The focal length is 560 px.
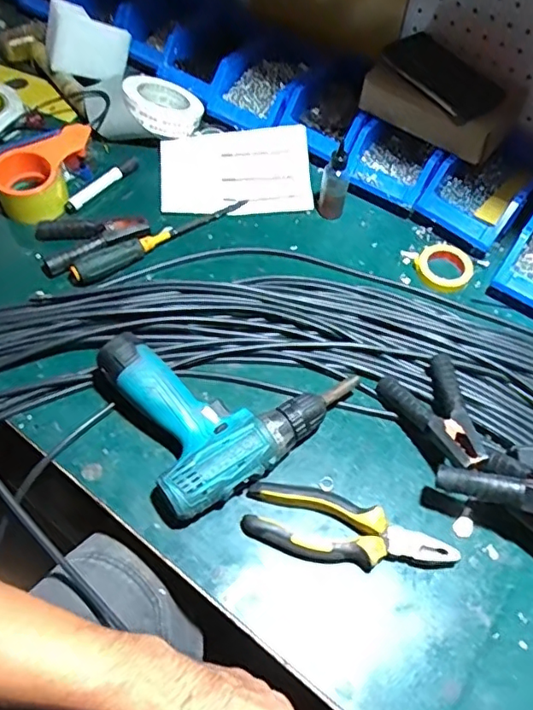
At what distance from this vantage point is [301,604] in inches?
20.24

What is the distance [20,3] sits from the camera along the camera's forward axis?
98.6 centimetres

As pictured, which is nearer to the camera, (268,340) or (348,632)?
(348,632)

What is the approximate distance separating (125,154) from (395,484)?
579mm

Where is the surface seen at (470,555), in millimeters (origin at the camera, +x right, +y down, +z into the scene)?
(195, 192, 539)

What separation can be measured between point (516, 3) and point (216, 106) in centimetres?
41.9

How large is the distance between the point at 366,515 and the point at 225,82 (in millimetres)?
666

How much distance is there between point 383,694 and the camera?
471mm

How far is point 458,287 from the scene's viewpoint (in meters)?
0.710

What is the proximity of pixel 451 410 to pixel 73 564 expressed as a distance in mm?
408

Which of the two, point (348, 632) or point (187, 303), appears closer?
point (348, 632)

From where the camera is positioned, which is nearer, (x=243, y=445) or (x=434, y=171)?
(x=243, y=445)

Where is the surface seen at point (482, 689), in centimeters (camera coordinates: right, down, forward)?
(18.3, 28.3, 47.7)

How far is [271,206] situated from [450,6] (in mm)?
355

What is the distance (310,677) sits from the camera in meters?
0.480

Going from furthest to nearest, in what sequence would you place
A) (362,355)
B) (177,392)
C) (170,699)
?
(362,355) > (177,392) > (170,699)

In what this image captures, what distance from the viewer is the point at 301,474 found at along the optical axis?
57.8 cm

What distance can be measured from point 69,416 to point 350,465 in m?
0.304

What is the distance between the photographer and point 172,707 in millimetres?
345

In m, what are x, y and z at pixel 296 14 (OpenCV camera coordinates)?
(0.054, -0.607, 1.004)

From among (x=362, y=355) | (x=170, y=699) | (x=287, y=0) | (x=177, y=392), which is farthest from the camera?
(x=287, y=0)

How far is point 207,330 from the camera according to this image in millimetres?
651

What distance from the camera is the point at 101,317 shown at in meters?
0.650
